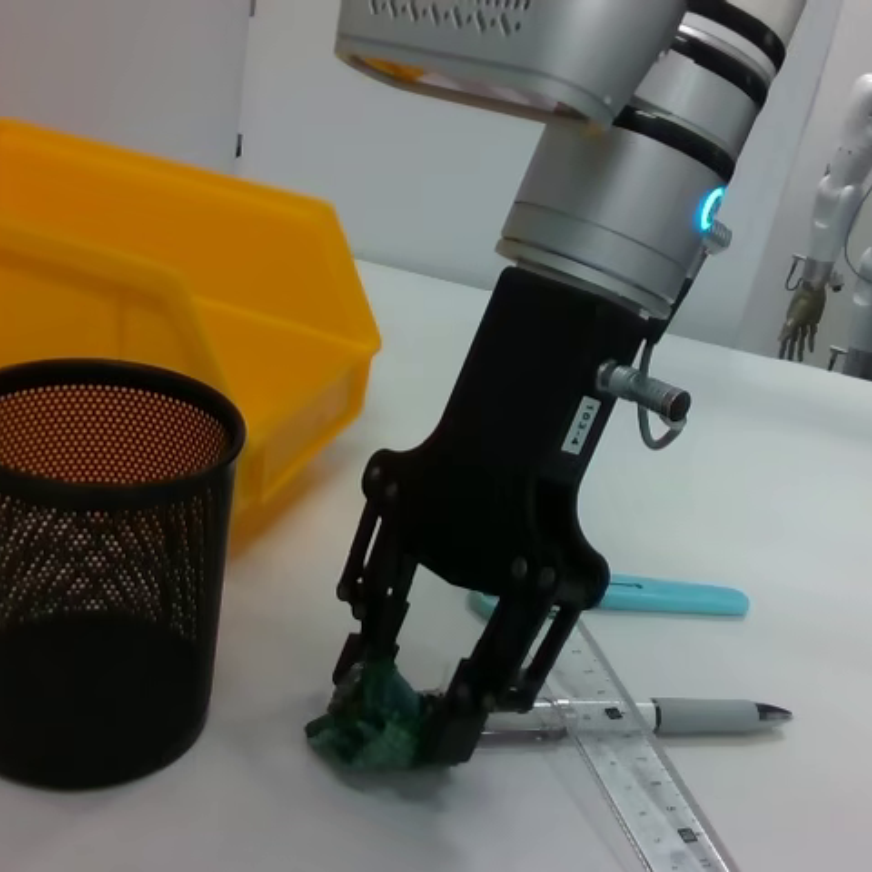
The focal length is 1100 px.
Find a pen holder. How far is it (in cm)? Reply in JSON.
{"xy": [93, 464], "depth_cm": 36.1}
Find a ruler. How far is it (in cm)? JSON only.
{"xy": [671, 836], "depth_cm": 34.8}
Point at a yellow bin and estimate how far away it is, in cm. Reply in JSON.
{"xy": [6, 240], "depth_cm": 41.2}
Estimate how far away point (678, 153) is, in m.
0.295
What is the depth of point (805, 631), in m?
0.472
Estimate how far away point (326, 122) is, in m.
0.838
